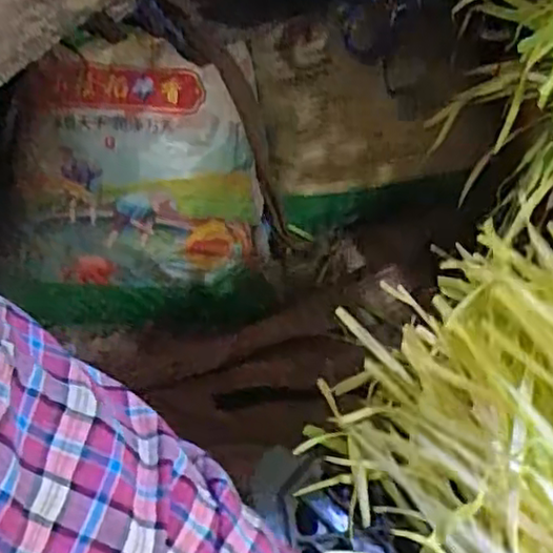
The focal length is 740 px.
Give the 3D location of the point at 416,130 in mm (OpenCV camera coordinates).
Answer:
(165, -171, 864)

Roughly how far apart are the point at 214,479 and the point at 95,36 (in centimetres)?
64.3

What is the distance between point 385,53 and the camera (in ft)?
2.759

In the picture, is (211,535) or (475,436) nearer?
(211,535)

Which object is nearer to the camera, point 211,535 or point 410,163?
point 211,535

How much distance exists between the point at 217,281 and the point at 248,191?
0.119 meters

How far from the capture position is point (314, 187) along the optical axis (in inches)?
37.36

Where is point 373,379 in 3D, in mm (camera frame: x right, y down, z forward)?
(77, 81, 580)

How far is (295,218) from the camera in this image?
1098 millimetres

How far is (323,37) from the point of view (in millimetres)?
840

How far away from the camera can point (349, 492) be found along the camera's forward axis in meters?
0.491

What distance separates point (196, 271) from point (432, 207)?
1.134ft

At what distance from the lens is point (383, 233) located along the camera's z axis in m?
1.048

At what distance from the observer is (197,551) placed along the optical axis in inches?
10.55

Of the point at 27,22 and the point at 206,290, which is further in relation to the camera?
the point at 206,290

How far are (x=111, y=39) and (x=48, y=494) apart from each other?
2.210 ft

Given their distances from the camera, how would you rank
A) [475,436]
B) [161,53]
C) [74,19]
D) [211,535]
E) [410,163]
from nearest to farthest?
[211,535], [475,436], [74,19], [161,53], [410,163]

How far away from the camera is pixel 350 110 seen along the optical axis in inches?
35.58

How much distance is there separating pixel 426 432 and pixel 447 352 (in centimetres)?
9.3

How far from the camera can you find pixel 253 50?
2.872 ft

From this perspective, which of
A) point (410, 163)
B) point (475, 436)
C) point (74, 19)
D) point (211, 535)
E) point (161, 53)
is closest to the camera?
point (211, 535)

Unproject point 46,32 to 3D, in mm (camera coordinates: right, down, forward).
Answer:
(-162, -173, 525)

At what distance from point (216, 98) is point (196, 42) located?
6.8 cm
